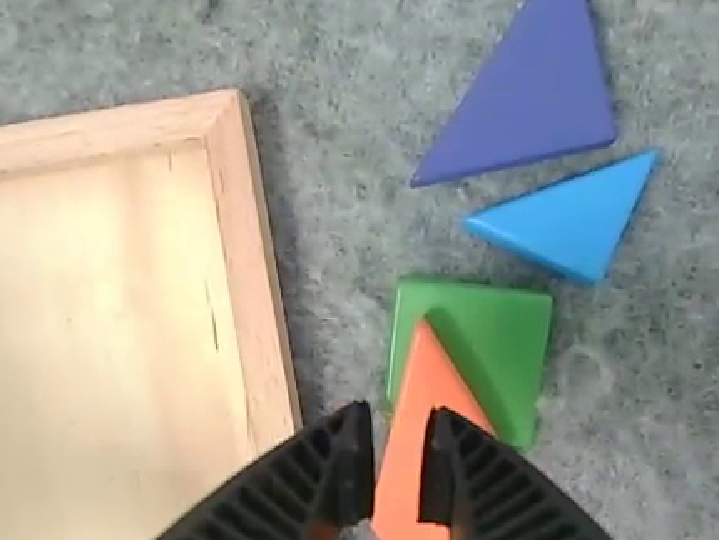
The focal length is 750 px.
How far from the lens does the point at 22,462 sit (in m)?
0.187

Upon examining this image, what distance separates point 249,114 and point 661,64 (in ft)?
0.326

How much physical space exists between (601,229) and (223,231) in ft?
0.293

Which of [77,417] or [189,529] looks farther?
[77,417]

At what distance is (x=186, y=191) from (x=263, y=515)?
106mm

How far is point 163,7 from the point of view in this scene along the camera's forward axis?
0.193 meters

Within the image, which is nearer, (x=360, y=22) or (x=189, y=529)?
(x=189, y=529)

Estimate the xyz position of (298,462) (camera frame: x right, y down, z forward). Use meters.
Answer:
(-0.009, 0.029, 0.112)

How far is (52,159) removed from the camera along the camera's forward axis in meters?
0.191

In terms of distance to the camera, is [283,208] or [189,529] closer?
[189,529]

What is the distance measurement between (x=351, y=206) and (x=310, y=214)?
0.010 meters

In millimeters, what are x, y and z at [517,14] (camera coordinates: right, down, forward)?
(37, -59, 176)

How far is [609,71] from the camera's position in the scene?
18.0 cm

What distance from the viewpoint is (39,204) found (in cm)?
19.2

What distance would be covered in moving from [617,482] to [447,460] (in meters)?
0.081

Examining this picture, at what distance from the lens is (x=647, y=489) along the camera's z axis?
173 mm

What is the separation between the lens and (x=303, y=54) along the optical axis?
188 mm

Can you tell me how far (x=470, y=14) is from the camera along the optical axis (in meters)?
0.185

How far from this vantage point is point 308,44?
7.42 inches

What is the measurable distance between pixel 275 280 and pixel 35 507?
0.078 m

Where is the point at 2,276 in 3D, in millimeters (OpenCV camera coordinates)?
(-85, 2, 191)
